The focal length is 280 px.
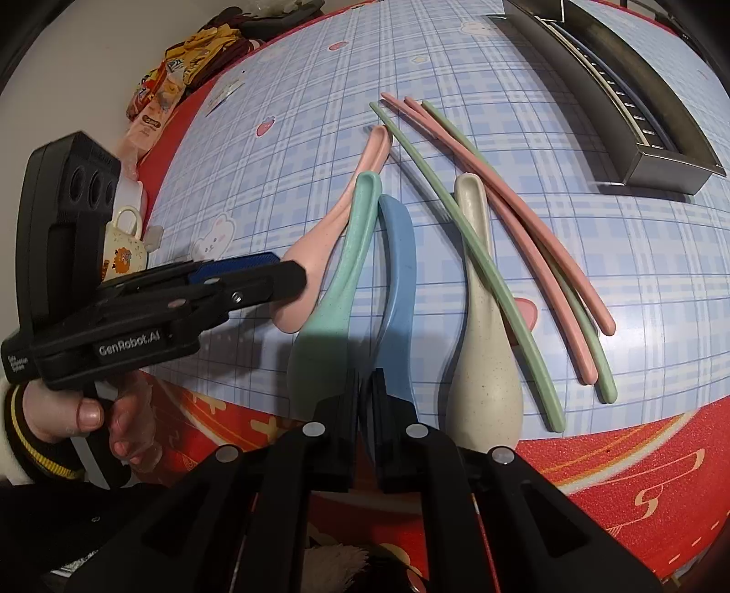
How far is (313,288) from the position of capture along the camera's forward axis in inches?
6.25

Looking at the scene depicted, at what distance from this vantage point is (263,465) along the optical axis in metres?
0.07

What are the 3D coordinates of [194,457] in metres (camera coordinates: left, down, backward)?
(0.151, 0.137, -0.189)

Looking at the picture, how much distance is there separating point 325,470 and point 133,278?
152 mm

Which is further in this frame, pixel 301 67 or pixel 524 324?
pixel 301 67

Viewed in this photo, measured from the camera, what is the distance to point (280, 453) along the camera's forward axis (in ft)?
0.22

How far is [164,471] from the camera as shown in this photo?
0.679 feet

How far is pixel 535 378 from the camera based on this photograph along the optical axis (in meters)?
0.11

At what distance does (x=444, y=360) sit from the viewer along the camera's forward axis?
0.13 m

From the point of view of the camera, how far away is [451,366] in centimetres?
13.0

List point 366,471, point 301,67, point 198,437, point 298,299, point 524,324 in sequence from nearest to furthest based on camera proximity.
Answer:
point 524,324 < point 366,471 < point 298,299 < point 198,437 < point 301,67

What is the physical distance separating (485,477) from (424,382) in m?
0.07

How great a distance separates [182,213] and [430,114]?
0.29m

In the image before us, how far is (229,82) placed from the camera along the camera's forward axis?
1.170 ft

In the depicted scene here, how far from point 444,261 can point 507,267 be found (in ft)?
0.11

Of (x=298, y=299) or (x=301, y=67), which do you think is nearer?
(x=298, y=299)

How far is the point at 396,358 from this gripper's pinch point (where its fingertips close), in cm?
1.8

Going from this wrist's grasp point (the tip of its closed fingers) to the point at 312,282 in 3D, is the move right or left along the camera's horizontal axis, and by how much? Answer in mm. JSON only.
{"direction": "left", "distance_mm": 30}

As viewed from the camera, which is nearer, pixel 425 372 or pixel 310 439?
pixel 310 439

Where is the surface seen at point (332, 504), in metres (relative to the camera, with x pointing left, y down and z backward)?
(0.018, 0.120, -0.136)

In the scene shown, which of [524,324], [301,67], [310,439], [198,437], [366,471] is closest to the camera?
[310,439]

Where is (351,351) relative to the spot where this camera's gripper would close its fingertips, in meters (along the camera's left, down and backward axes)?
(0.008, -0.010, -0.023)

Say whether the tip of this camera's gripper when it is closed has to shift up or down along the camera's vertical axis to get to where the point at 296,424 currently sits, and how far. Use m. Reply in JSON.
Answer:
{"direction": "down", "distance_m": 0.037}

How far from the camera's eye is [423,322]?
0.459ft

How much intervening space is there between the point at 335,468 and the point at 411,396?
0.232 feet

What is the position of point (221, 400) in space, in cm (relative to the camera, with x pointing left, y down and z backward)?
(10.7, 7.3, -18.5)

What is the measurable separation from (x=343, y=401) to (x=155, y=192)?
18.75 inches
